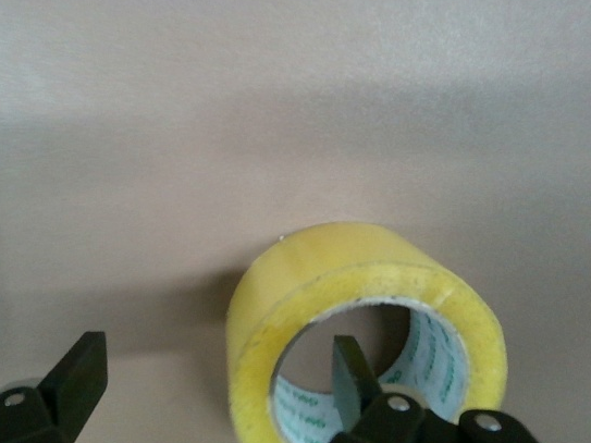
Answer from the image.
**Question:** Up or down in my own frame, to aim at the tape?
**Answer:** Up.

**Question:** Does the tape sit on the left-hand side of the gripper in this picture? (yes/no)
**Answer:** No.

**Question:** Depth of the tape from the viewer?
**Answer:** 14.5 centimetres.

